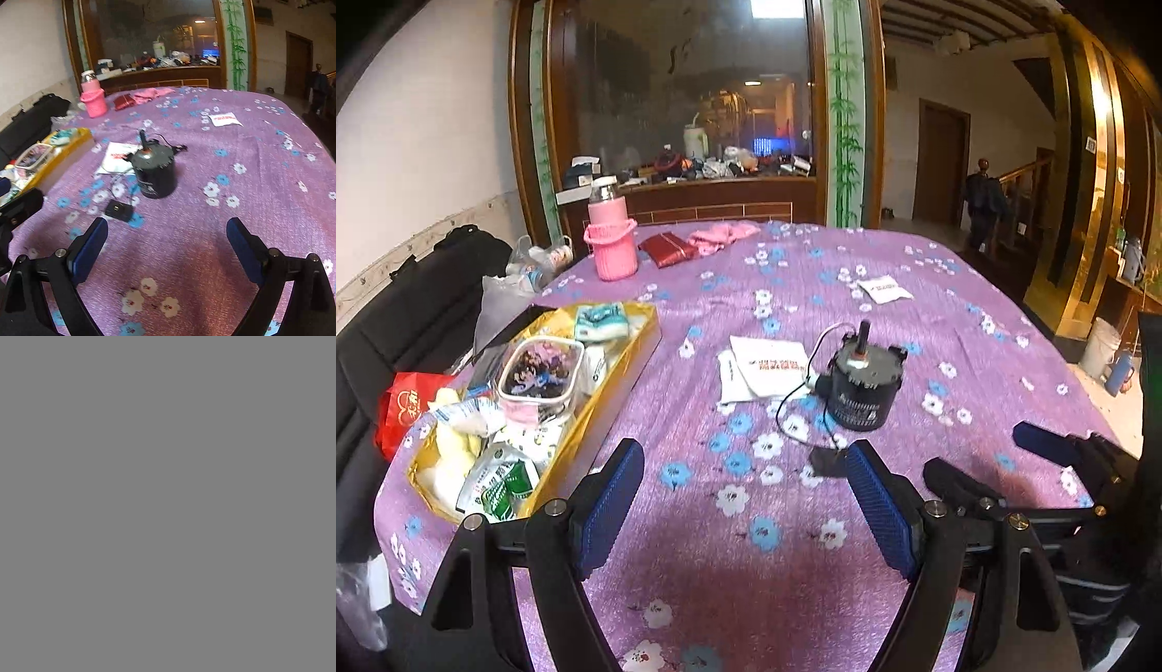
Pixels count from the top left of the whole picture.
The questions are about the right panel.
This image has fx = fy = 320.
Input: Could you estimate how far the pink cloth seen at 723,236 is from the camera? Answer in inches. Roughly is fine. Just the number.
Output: 24
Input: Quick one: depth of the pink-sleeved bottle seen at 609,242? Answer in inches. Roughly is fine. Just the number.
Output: 19
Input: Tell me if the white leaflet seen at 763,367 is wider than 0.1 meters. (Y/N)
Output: N.
